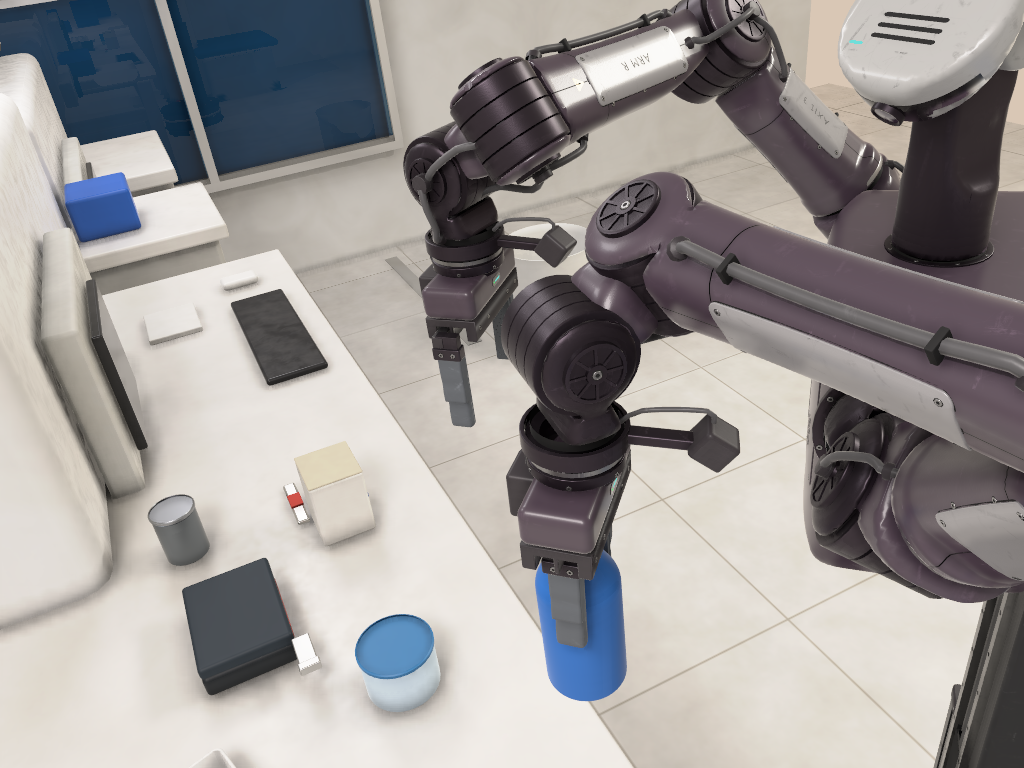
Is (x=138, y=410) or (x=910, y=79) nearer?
(x=910, y=79)

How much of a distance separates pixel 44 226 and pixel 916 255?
1.993m

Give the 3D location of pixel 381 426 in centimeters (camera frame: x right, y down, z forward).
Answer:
(-25.9, 8.4, 167.3)

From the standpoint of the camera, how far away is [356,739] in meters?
1.071

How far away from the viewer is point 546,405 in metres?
0.479

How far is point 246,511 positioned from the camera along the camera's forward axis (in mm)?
1489

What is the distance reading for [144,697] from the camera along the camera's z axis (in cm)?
116.4

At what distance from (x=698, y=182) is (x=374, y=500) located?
430.5 cm

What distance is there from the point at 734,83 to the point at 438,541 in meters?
0.849

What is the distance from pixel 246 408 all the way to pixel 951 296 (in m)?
1.630

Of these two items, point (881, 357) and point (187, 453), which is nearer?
point (881, 357)

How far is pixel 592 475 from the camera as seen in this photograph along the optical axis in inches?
20.16

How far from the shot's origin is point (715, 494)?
108.97 inches

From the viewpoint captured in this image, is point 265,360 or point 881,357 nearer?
point 881,357

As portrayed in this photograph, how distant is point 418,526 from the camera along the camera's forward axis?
1406 mm

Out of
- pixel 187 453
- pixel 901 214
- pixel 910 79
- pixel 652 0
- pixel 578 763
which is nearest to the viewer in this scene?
pixel 910 79

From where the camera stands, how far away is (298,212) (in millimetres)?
4564

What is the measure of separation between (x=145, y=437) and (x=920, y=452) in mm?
1487

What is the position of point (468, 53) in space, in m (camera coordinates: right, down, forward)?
(-0.237, -1.800, 4.586)

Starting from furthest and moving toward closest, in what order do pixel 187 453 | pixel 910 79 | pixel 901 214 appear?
pixel 187 453 → pixel 901 214 → pixel 910 79

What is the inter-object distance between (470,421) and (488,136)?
0.846ft

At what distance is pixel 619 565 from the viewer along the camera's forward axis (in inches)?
100.05

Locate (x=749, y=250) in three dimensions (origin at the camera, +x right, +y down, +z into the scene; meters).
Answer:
(0.115, -0.064, 0.406)
